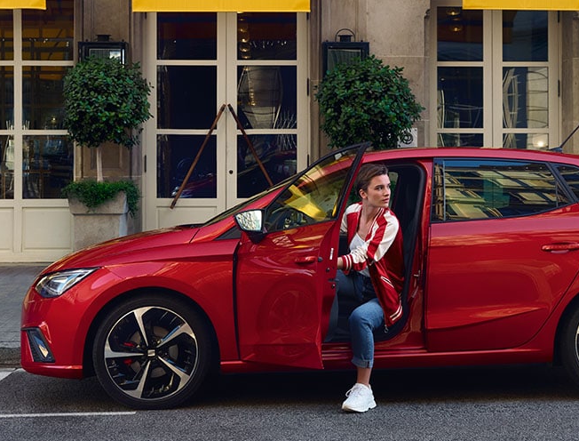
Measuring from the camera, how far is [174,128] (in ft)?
45.7

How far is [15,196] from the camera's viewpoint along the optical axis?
1397 centimetres

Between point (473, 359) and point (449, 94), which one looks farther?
point (449, 94)

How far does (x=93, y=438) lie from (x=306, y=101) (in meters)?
8.59

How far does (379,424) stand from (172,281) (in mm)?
1484

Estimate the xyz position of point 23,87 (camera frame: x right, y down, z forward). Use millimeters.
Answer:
(-3475, -1743, 13916)

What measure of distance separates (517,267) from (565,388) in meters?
1.11

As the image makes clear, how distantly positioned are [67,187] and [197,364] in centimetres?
709

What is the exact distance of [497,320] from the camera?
6.37 metres

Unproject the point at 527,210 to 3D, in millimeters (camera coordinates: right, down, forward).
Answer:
(1516, -64, 6532)

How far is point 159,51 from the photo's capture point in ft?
45.8

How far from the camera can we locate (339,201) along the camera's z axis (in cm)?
625

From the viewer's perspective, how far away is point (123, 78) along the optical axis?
12.7m

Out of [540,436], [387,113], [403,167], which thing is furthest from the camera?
[387,113]

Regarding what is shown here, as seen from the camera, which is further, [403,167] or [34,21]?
[34,21]

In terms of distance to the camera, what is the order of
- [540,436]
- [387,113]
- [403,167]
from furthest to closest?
[387,113] > [403,167] > [540,436]

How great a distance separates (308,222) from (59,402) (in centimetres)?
202

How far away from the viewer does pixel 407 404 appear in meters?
6.50

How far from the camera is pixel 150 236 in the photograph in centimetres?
673

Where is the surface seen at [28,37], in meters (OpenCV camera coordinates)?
(-3.41, -2.40, 13.92)

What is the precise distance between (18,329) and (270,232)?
11.7 feet

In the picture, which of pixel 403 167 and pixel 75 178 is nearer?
pixel 403 167

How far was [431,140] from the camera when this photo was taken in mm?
14057
